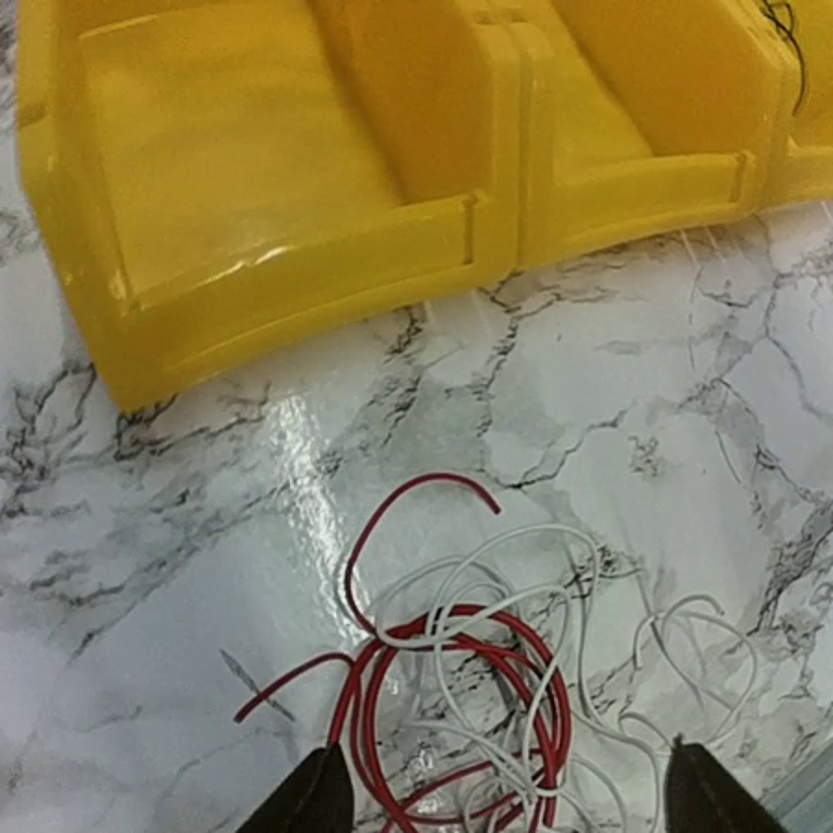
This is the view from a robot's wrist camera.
Does the hand have to go higher or lower in its camera image to point at the yellow bin at <270, 167>?
=> up
Does aligning the hand with the yellow bin at <270, 167> involve moving right? Yes or no?
=> no
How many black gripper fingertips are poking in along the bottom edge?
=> Two black gripper fingertips are visible.
If the hand keeps moving straight where it points, how far until the fingertips are level with the yellow bin at <270, 167>? In mm, please.
=> around 148 mm
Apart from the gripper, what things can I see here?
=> There are yellow plastic bins, coiled red wire, loose white wire and a bit of dark wire, all around a white marble-patterned surface.
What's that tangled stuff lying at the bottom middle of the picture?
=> It's a loose tangle of red and white wires or cords.
